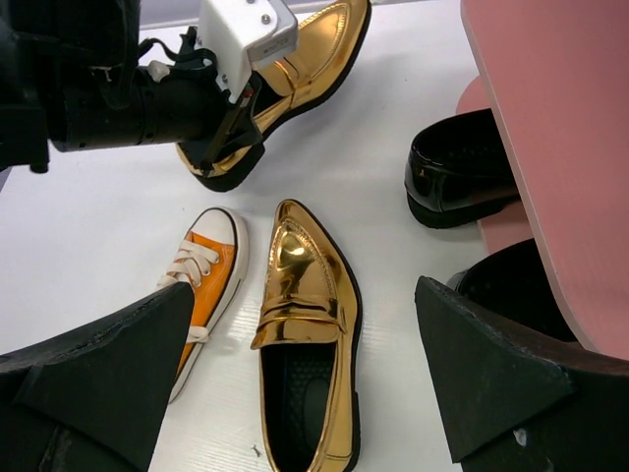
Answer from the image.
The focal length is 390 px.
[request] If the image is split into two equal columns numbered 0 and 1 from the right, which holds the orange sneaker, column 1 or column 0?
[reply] column 1
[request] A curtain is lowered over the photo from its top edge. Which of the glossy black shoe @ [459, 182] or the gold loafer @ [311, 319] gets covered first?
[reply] the glossy black shoe
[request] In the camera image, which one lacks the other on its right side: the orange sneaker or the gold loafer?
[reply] the gold loafer
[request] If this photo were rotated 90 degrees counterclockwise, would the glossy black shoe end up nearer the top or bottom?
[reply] top
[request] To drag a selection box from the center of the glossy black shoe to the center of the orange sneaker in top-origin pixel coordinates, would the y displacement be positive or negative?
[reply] positive
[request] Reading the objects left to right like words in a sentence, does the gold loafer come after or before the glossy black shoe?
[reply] before
